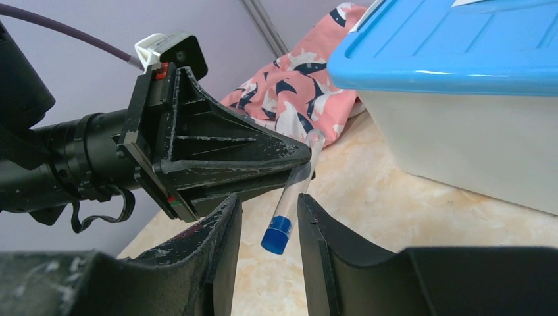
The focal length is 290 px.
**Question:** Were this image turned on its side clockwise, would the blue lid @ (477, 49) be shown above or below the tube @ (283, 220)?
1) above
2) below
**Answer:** 2)

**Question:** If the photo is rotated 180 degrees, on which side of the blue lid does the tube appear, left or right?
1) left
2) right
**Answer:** 2)

